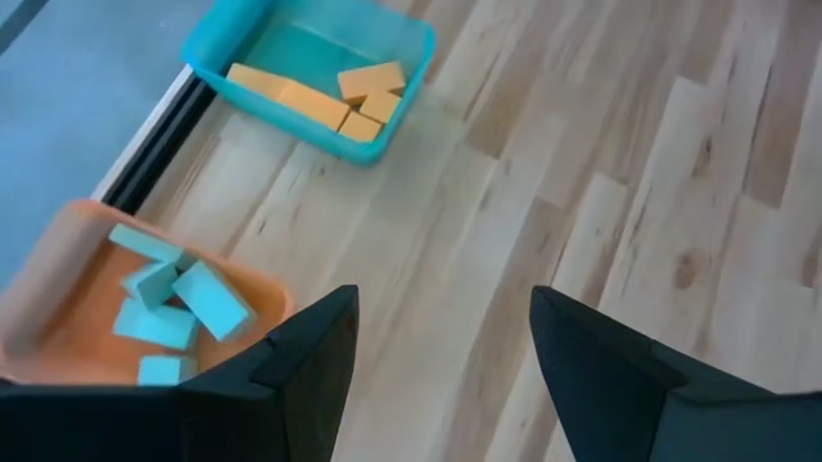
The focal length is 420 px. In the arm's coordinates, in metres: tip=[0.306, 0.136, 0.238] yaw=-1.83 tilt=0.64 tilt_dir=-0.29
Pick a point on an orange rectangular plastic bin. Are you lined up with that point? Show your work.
Orange rectangular plastic bin: at (58, 262)
Spot straight below the gripper: (419, 344)
Offset right in the image ≈ -0.276 m
Offset up in the image ≈ 0.057 m
Image right, in the arm's axes = (cos(yaw), sin(yaw)) = (cos(-1.83), sin(-1.83)) = (-0.256, -0.967)
Image up, in the arm's axes = (-sin(yaw), cos(yaw)) = (0.967, -0.256)
Move = offset right × image right + offset up × image up = -0.276 × (-0.256, -0.967) + 0.057 × (0.967, -0.256) = (0.126, 0.252) m
Target = tip + move = (0.306, 0.136) + (0.126, 0.252) = (0.432, 0.388) m
Distance to move = √(0.126² + 0.252²) = 0.282 m
Lined up (within 0.02 m)? 0.282 ≥ 0.02, so no
